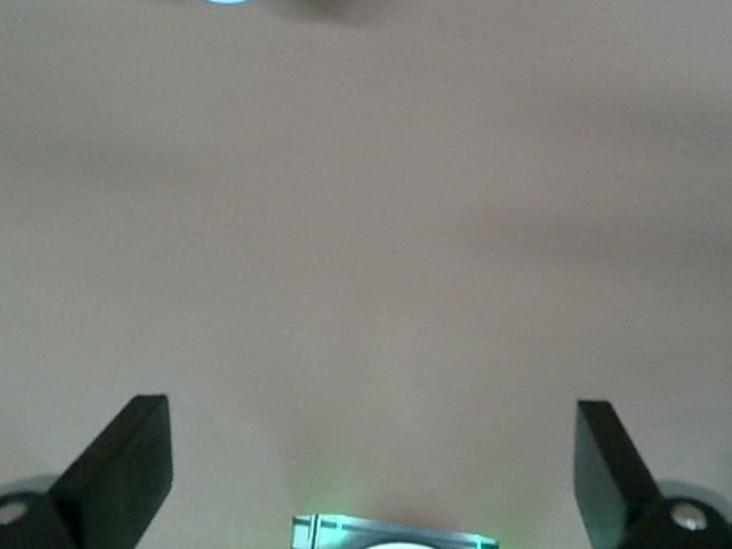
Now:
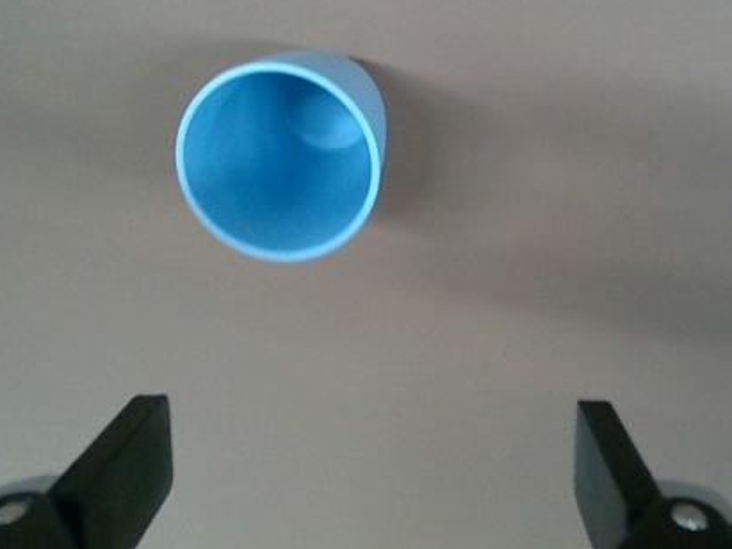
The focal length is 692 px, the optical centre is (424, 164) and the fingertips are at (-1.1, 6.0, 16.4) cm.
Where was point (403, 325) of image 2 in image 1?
[340, 104]
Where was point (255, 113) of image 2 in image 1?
out of view
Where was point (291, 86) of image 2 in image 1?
out of view
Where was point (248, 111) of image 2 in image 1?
out of view
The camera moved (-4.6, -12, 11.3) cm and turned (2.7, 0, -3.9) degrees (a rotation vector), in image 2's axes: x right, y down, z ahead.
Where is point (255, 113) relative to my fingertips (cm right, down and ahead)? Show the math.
Same point in image 1: out of view, so can't triangulate
Depth by eye ≈ 32.9 cm
Right of the camera = (x - centre x) * depth / focal length = (255 - 424) * 32.9 / 692 = -8.0 cm
Down from the camera = (y - centre y) * depth / focal length = (113 - 164) * 32.9 / 692 = -2.4 cm
From the fingertips = (right, down, depth) - fingertips = (-8.0, -2.4, 32.9) - (-1.1, 6.0, 16.4) = (-6.9, -8.4, 16.5) cm
Between the fingers? no
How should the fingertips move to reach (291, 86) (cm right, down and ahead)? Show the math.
Same point in image 1: out of view, so can't triangulate
Depth by eye ≈ 35.4 cm
Right of the camera = (x - centre x) * depth / focal length = (291 - 424) * 35.4 / 692 = -6.8 cm
Down from the camera = (y - centre y) * depth / focal length = (86 - 164) * 35.4 / 692 = -4.0 cm
From the fingertips = (right, down, depth) - fingertips = (-6.8, -4.0, 35.4) - (-1.1, 6.0, 16.4) = (-5.7, -10.0, 19.0) cm
Between the fingers? no
